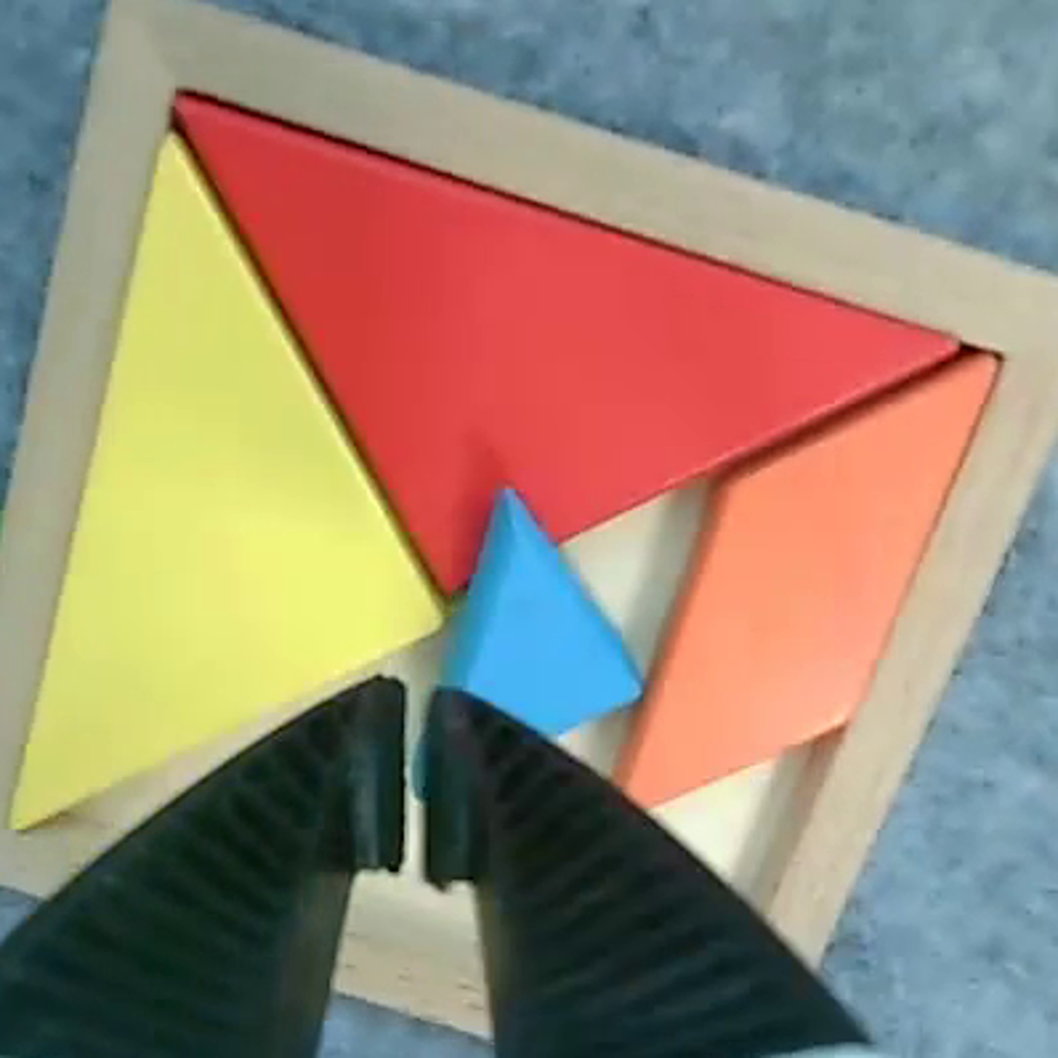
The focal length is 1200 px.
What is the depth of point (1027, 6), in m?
0.136
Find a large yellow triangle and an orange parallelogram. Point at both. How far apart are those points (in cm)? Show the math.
Large yellow triangle: pixel (200, 517), depth ≈ 14.8 cm
Orange parallelogram: pixel (814, 572), depth ≈ 14.4 cm
Gap across the image ≈ 7.5 cm
Depth gap = 14.8 − 14.4 = 0.4 cm
Distance = √(gap across the image² + depth gap²) = √(7.5² + 0.4²) = 7.5 cm
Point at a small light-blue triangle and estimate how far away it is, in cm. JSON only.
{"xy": [535, 623], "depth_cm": 14.4}
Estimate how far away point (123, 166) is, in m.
0.139
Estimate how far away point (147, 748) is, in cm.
15.7
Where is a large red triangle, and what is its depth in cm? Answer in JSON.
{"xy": [535, 344], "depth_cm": 14.0}
